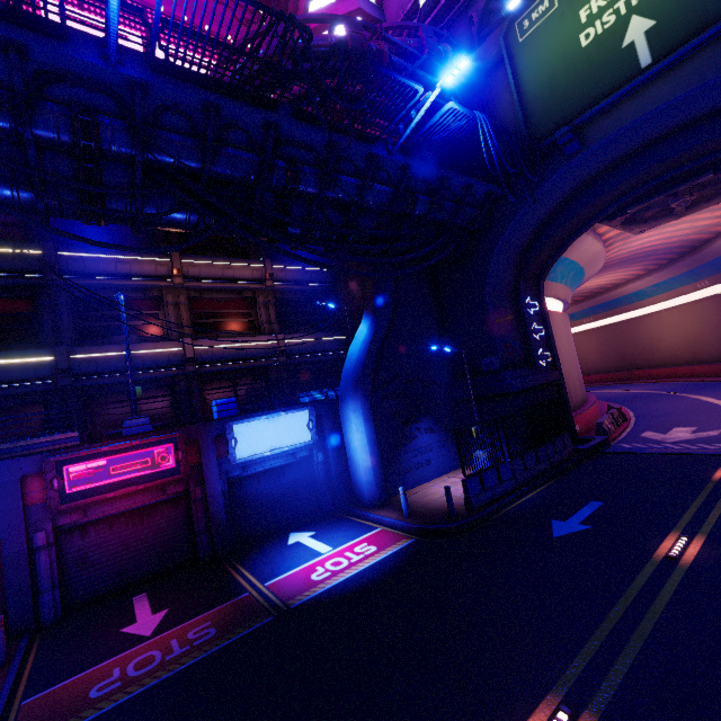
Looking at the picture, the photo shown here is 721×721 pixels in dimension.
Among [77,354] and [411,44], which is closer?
[77,354]

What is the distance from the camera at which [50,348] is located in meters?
15.4

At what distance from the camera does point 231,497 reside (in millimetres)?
14242

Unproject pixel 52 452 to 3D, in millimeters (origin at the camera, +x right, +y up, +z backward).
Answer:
(-9221, -2748, -10789)

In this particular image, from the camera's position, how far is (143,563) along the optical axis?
1227cm

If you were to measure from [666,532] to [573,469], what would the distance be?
6.46m

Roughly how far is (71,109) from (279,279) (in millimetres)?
14787

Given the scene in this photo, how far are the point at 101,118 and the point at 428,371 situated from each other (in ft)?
49.4

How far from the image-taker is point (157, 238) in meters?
19.3

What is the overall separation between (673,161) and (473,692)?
62.6ft

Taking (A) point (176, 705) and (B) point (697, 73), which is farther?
(B) point (697, 73)

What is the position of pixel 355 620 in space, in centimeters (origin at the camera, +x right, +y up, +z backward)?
(-11, -572, -794)

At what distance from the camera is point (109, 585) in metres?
11.7

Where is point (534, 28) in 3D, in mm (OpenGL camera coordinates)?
(6646, 12669, -13766)

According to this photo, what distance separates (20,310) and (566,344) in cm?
2939

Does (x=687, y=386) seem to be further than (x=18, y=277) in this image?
Yes

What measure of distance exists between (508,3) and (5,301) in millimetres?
23913

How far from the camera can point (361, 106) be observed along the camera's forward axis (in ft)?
26.6

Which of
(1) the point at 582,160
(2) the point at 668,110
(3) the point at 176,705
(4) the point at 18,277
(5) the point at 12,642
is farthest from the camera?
(4) the point at 18,277

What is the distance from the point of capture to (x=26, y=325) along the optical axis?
15859 millimetres

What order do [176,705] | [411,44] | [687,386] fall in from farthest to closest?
1. [687,386]
2. [411,44]
3. [176,705]

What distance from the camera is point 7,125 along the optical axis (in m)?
7.25

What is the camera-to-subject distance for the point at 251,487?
581 inches
